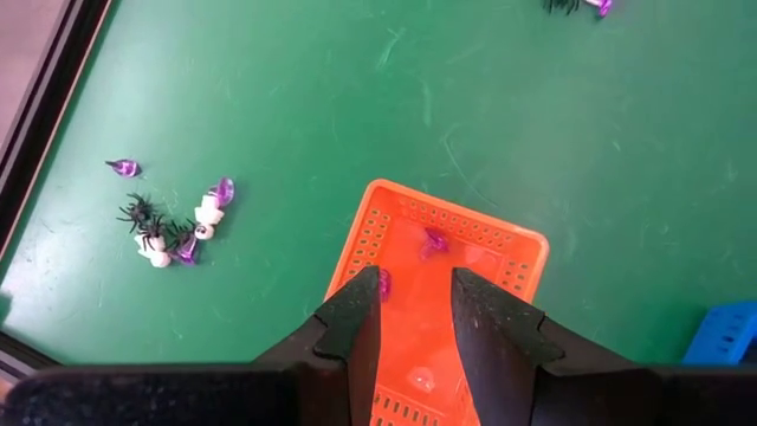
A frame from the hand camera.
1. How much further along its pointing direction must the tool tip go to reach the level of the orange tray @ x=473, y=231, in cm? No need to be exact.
Roughly 13 centimetres ahead of the tips.
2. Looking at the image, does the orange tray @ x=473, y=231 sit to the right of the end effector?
yes
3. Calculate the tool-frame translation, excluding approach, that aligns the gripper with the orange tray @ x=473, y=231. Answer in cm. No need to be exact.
It's 5 centimetres right and 4 centimetres down in the gripper's frame.
